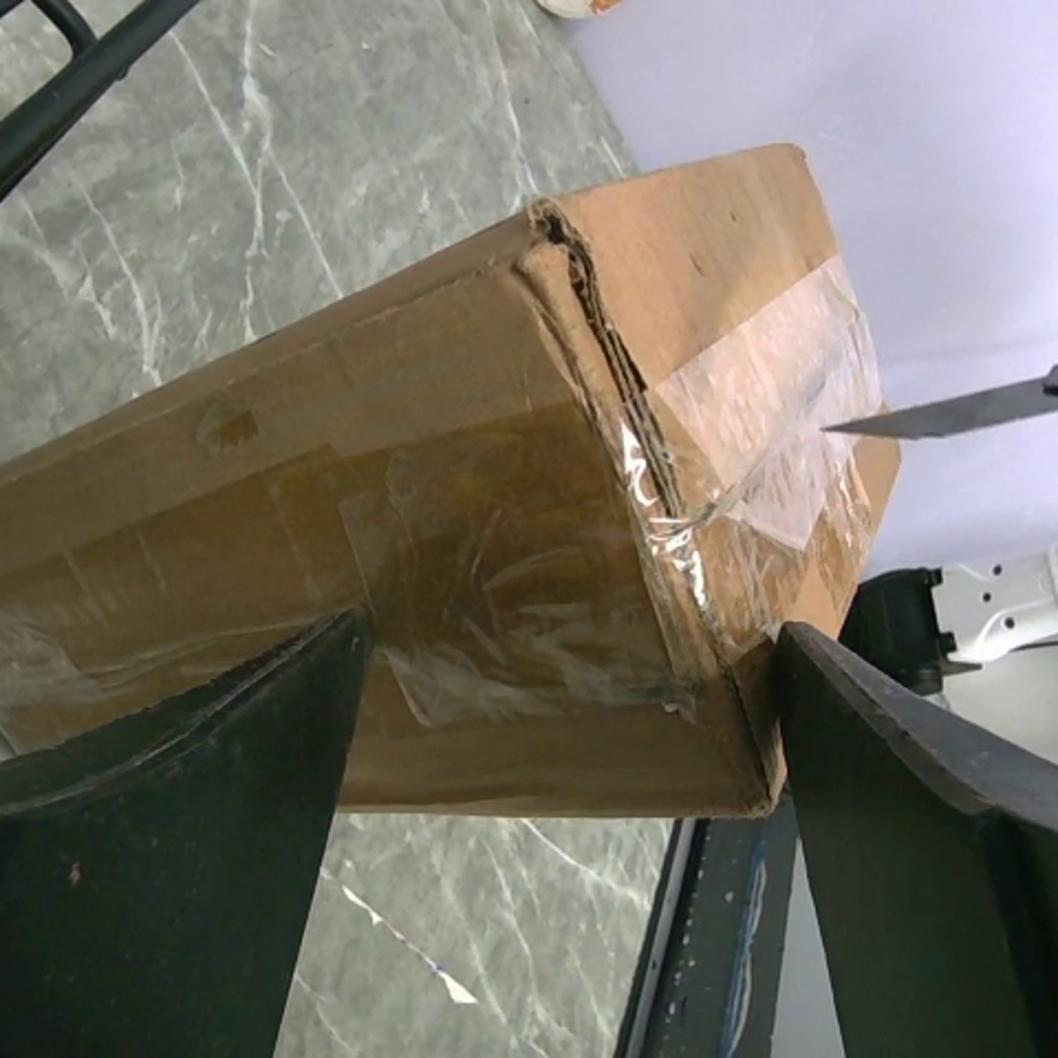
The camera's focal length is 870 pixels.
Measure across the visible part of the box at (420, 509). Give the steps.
Real size ~ 9.5 cm
Endpoints: (322, 311), (571, 815)
Size in the image = sqrt((571 - 322)**2 + (815 - 311)**2) = 562 px
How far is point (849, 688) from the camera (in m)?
0.11
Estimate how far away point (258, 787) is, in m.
0.11
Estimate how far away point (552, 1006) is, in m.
0.40
